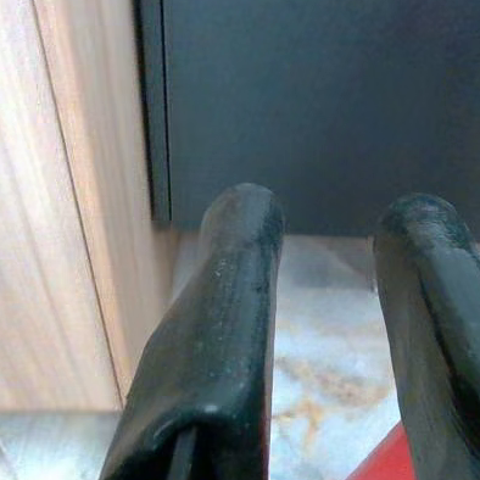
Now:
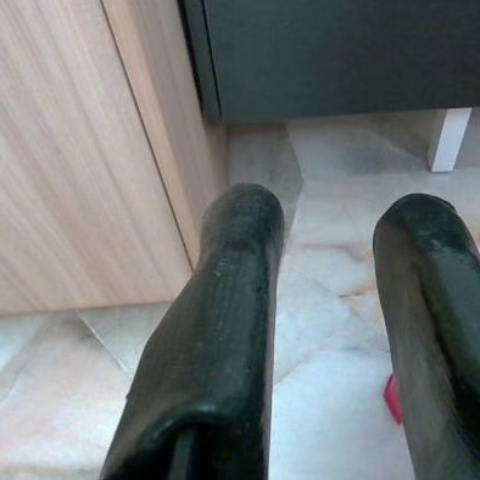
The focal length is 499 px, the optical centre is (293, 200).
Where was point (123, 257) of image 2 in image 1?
[43, 361]
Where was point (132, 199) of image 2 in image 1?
[62, 304]
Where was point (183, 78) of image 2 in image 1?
[136, 186]
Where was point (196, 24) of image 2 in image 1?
[158, 137]
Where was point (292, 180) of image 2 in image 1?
hidden
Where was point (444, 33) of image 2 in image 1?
[391, 171]
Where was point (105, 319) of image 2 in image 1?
[12, 423]
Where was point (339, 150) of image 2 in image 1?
[287, 260]
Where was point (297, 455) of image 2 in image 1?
out of view
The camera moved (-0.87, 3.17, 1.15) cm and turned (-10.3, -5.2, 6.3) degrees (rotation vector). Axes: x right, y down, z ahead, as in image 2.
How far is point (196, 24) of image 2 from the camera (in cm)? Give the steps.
Same point in image 1: (158, 137)
Lens distortion: small
Without the rotation = (158, 137) rotated by (10.3, 5.2, -6.3) degrees = (190, 58)
Disparity in y = 58 − 24 = 34 px
Pixels from centre = 58 − 200 = -142 px
Depth = (focal length × move down − pixels from centre × move ahead) ÷ disparity = (499 × 3.17 − (-142) × 1.15) ÷ 34 = (1581.83 − (-163.3)) ÷ 34 = 1745.13 ÷ 34 = 51.3 cm
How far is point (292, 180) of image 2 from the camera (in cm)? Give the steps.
Same point in image 1: hidden, so can't triangulate
Estimated depth ≈ 87.1 cm
